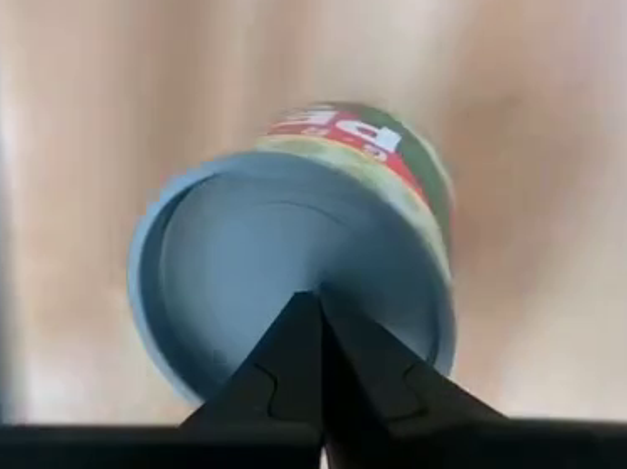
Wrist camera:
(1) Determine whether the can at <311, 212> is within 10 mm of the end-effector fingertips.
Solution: No
